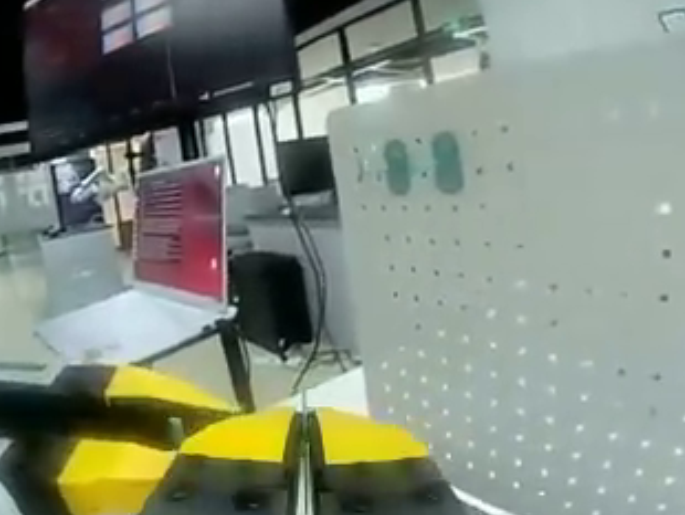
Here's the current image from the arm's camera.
Estimate, in the real 3D scene, the distance from the spot at <60, 279> to the large dark screen at <155, 1>.
Answer: 4043 mm.
How much distance separates the camera from the spot at <348, 113>?
Answer: 397 mm.
Between the large dark screen at <155, 1> and the spot at <330, 368>, which is nearer the lens?
Answer: The large dark screen at <155, 1>.
what is distance between the spot at <482, 449> and the spot at <330, 368>
Answer: 2364 mm.
